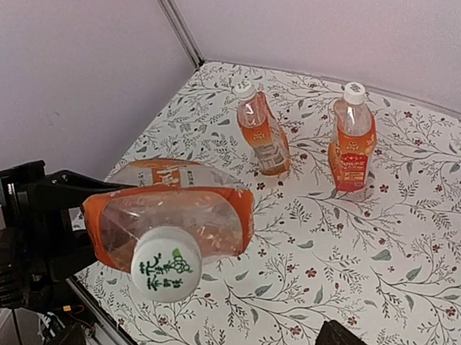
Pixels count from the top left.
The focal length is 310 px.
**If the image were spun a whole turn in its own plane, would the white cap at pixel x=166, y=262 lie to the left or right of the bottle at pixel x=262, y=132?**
Left.

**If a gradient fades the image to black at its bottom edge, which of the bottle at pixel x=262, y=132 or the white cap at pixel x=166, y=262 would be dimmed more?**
The white cap.

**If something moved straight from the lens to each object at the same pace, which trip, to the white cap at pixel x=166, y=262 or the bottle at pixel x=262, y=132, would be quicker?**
The white cap.

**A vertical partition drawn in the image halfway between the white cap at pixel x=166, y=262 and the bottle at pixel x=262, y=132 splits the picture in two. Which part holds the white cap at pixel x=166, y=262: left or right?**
Left.

